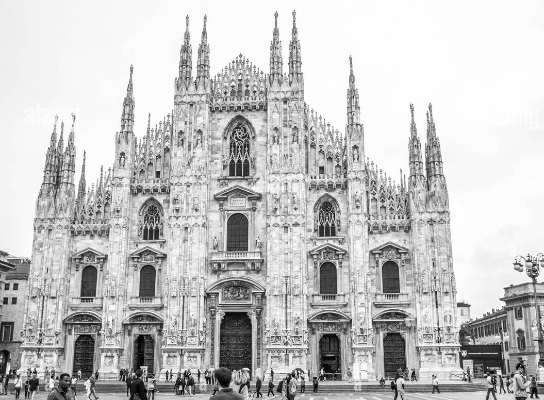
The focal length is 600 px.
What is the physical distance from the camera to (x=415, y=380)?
4274cm

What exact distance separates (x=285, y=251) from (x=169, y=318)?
401 inches

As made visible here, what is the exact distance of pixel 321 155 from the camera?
162 ft

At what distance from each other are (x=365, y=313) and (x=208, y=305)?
39.6 feet

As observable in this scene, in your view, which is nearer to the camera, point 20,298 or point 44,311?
point 44,311

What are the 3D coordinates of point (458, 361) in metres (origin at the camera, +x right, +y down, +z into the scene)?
(13.61, 11.78, 43.39)

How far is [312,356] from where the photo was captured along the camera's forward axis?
44.7 m

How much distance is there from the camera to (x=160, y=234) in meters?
48.7

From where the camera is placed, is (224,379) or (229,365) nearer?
(224,379)

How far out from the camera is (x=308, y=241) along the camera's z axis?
47108 millimetres

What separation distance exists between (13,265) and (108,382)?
37999 mm

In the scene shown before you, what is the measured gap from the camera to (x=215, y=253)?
154 feet

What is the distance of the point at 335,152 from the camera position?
48954 mm

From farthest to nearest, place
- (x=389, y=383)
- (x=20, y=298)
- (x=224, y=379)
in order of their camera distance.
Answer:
1. (x=20, y=298)
2. (x=389, y=383)
3. (x=224, y=379)

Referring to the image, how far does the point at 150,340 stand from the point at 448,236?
24335 millimetres

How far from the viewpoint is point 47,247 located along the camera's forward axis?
48.0 m

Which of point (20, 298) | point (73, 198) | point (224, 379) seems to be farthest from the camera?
point (20, 298)

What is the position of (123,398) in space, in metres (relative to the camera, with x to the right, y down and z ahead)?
(-8.12, 10.85, 32.73)

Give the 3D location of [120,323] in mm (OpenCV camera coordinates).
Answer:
(-11599, 9452, 45868)

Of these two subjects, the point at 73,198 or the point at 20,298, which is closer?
the point at 73,198

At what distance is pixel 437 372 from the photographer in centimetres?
4287

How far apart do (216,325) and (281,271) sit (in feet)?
21.4

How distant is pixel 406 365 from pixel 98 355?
23331 millimetres
